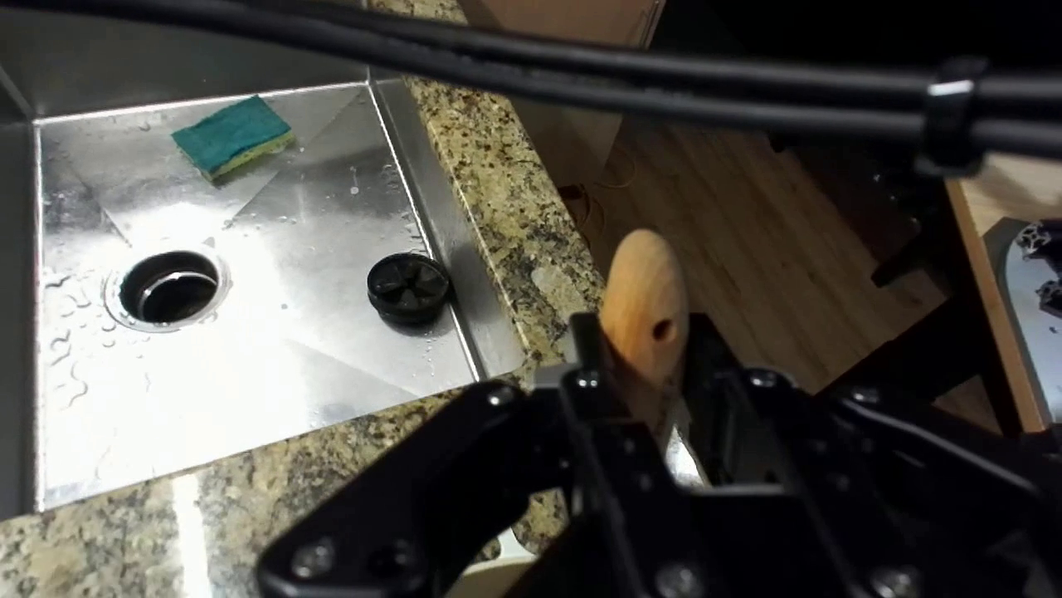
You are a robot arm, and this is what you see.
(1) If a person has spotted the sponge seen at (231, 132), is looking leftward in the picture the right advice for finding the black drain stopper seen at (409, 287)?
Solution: no
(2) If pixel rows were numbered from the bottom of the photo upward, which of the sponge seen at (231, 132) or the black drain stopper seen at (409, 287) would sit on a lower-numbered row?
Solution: the black drain stopper
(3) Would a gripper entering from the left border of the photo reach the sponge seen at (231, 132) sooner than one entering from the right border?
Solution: yes
